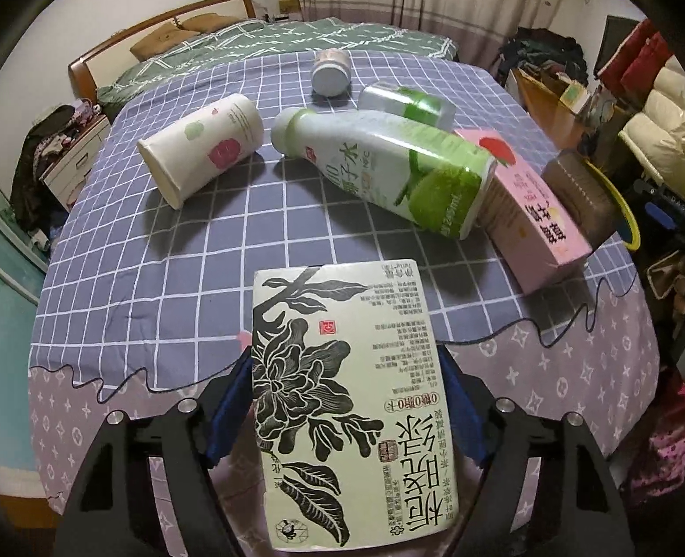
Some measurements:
Which object, the small jar seen at (330,73) or the green can seen at (406,104), has more distance to the camera?
The small jar
what is distance of the paper cup seen at (200,143) to the camera
No need to be exact. Say it as you would aloud.
Fourteen centimetres
Looking at this photo, what's the depth of the pink box seen at (529,205)? No need to be exact. Say it as you would aloud.
Thirteen centimetres
How far off is the purple checked cloth seen at (213,258) from whoever took this picture? No need to be exact. Say it as you would aloud.
Fifteen centimetres
What's nearer the camera in this picture, the spot at pixel (511,217) or the spot at pixel (324,371)?
The spot at pixel (324,371)
Okay, the spot at pixel (435,369) versus the spot at pixel (484,146): which one's closer to the camera?
The spot at pixel (435,369)
